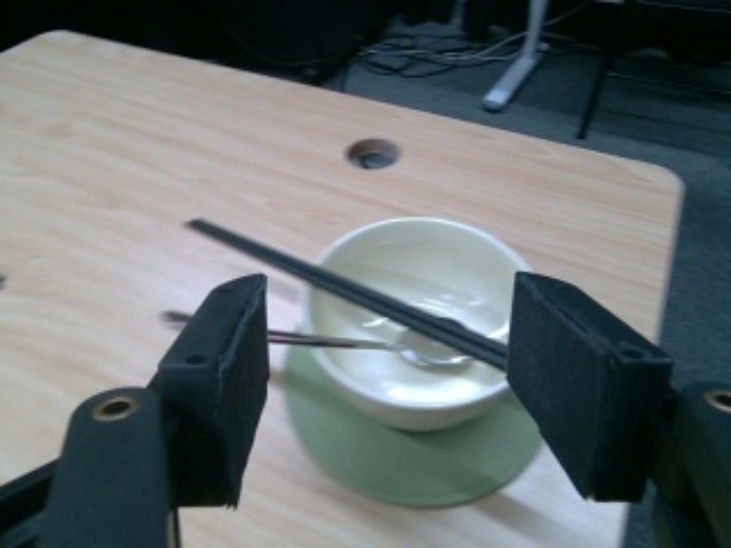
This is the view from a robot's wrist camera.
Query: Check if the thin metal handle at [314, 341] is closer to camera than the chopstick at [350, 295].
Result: Yes.
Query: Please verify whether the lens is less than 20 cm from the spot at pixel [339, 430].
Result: No.
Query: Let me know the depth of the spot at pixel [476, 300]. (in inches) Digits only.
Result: 11.7
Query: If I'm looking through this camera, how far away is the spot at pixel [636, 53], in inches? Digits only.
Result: 73.8
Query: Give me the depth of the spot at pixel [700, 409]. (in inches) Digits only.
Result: 2.5
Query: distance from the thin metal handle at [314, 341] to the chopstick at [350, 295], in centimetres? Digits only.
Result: 5.2
